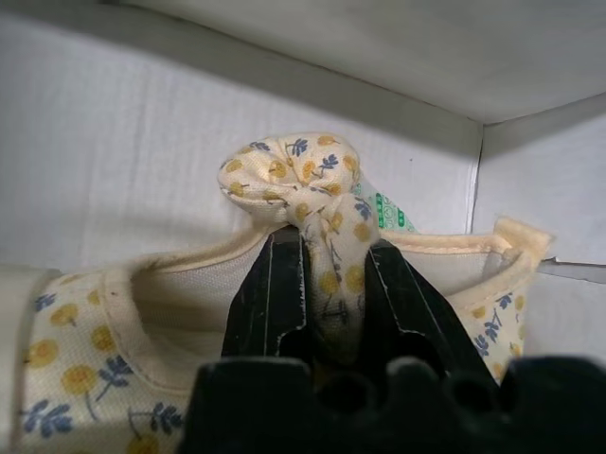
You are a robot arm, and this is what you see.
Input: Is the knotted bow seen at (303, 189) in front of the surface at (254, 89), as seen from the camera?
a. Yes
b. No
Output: a.
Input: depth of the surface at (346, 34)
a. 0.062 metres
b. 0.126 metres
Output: b.
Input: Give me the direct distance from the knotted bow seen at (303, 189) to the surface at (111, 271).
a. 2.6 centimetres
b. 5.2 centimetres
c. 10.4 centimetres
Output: b.
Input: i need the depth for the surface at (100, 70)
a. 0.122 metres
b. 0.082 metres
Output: a.
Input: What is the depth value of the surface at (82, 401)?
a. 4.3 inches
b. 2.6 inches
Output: b.
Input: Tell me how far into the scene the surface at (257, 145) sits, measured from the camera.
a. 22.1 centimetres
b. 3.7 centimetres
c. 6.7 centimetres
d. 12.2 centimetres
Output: d.
